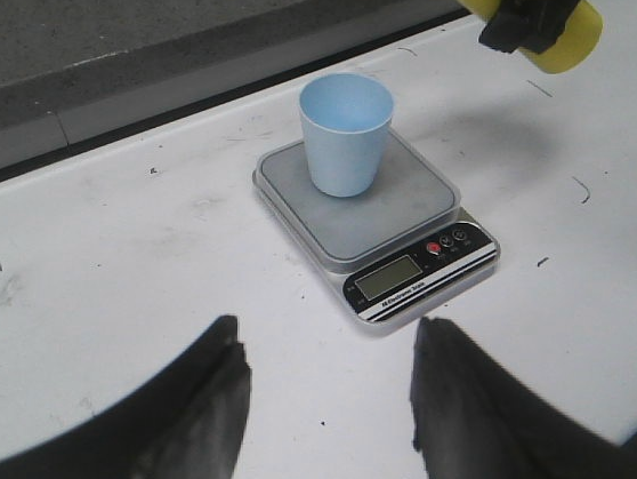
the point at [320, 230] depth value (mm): 456
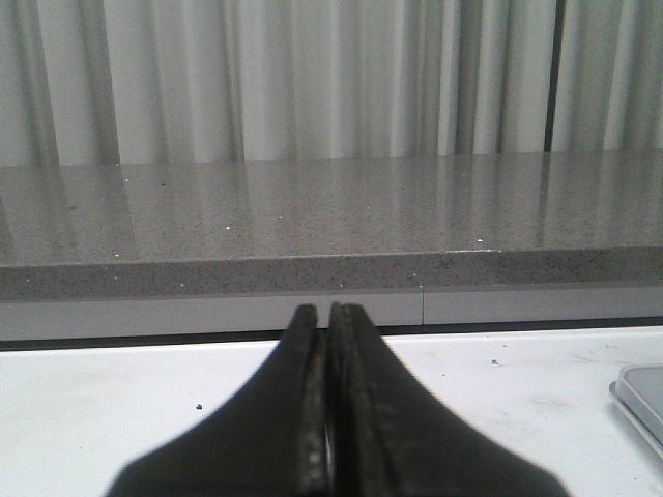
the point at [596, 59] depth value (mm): 1102
